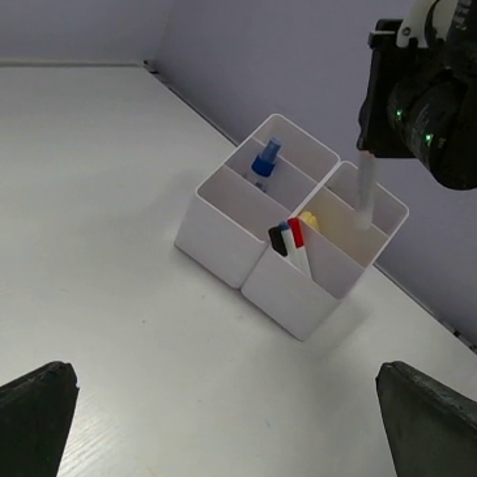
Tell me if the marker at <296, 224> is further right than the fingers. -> yes
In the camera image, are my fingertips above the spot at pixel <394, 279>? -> no
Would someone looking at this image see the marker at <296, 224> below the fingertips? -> no
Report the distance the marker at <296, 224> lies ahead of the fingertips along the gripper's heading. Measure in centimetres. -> 30.9 cm
